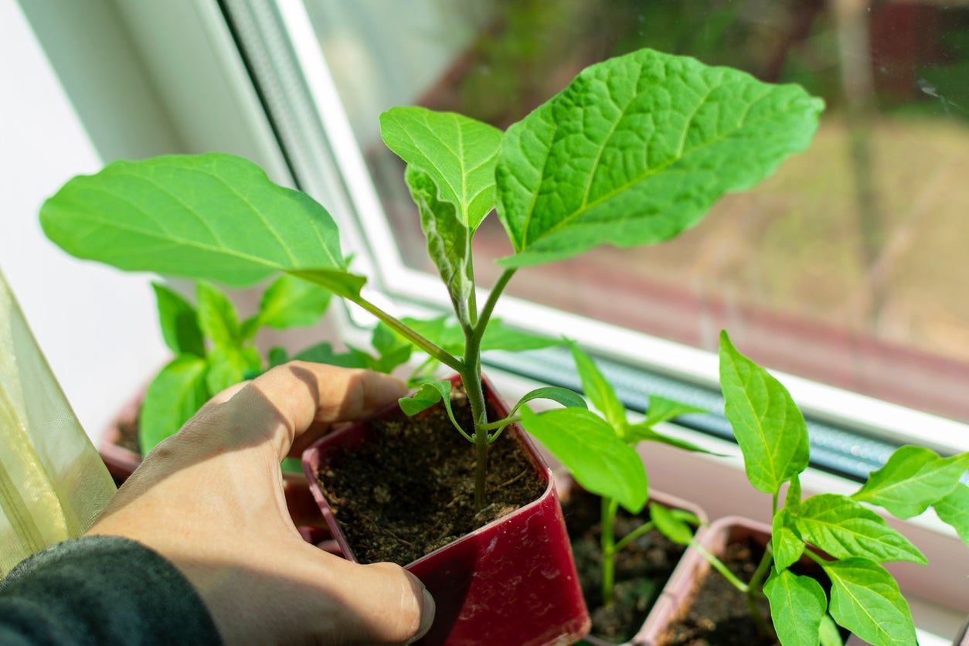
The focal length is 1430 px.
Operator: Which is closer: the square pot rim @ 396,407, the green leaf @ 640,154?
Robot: the green leaf
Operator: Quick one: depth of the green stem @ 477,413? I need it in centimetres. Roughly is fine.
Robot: about 51 cm
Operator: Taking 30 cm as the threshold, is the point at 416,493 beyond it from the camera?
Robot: yep
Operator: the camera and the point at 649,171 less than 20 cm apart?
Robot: nope
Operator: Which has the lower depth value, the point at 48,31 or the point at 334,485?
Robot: the point at 334,485
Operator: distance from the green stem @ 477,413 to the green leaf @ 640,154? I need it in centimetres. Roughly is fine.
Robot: about 12 cm
